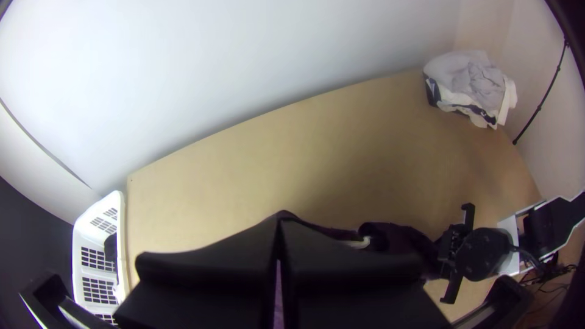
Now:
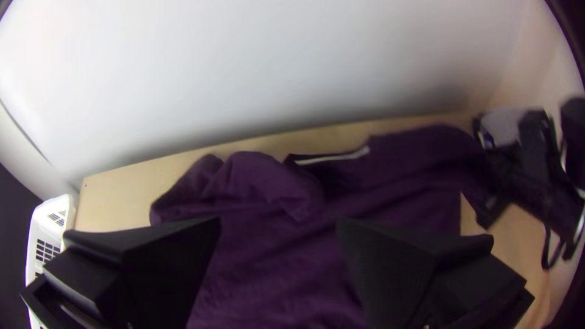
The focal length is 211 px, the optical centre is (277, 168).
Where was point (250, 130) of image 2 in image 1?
[252, 115]
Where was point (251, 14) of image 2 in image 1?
[239, 36]
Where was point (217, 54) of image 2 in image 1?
[222, 65]
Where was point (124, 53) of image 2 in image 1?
[153, 75]
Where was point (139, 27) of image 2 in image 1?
[164, 55]
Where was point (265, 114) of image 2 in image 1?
[261, 101]
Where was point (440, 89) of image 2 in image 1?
[394, 55]
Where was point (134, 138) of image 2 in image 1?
[165, 138]
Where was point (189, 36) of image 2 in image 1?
[201, 57]
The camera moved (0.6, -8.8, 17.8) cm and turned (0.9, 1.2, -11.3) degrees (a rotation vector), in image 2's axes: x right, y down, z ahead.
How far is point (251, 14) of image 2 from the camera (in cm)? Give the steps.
Same point in image 1: (239, 36)
Lens distortion: too large to triangulate
Depth ~ 28.7 cm
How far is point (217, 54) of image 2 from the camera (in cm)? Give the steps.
Same point in image 1: (222, 65)
Lens distortion: too large to triangulate
Depth ~ 34.0 cm
